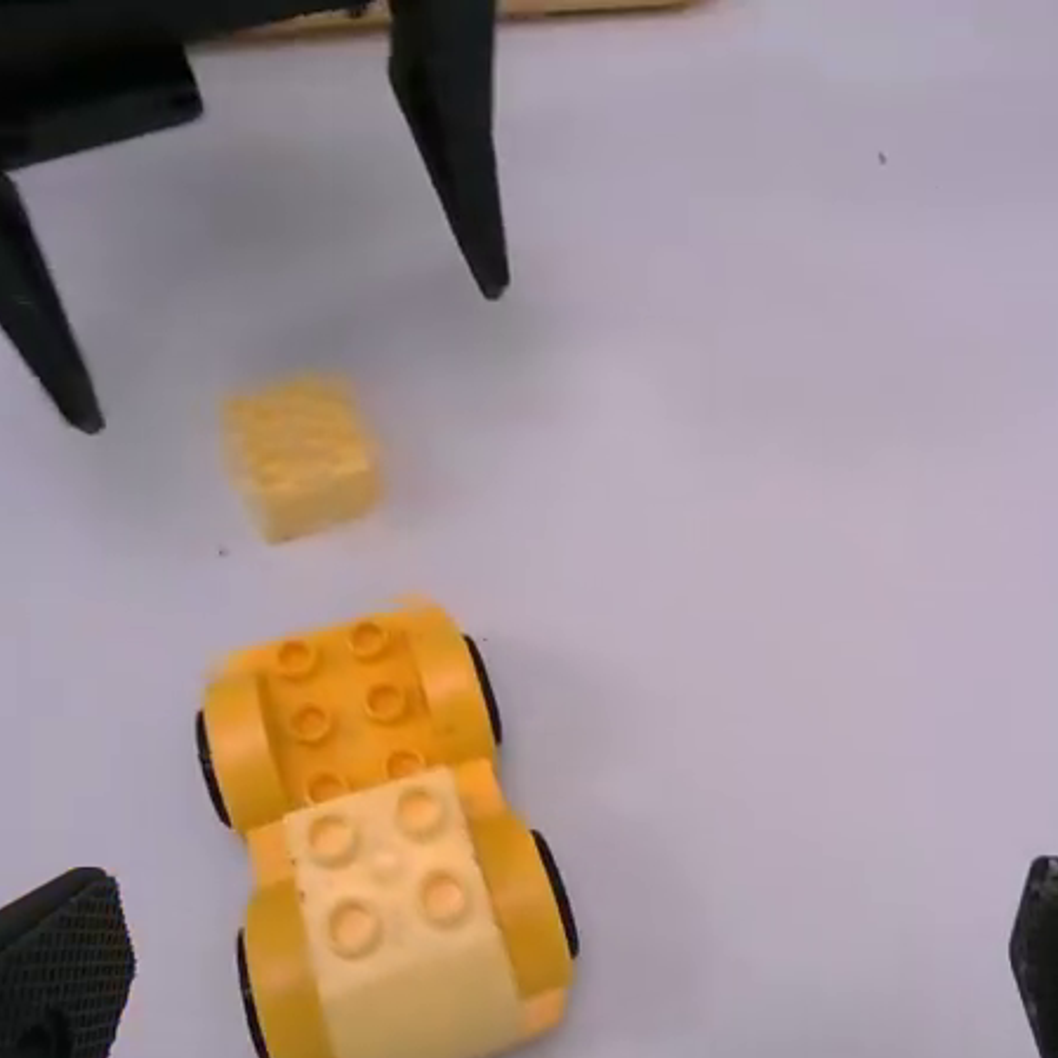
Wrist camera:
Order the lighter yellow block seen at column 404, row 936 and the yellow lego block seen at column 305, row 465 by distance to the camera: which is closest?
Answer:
Closer: the lighter yellow block
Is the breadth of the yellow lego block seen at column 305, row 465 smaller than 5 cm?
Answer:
Yes
